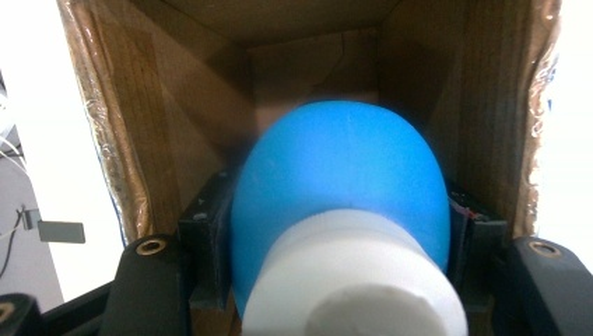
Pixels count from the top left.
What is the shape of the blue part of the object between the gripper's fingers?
It is rounded, with a smooth, dome-like outline.
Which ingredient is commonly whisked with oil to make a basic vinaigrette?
Vinegar
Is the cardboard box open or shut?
Open
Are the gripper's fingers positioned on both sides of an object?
Yes, they are.
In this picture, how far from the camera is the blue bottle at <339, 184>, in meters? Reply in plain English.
It's roughly 0.068 m from the lens.
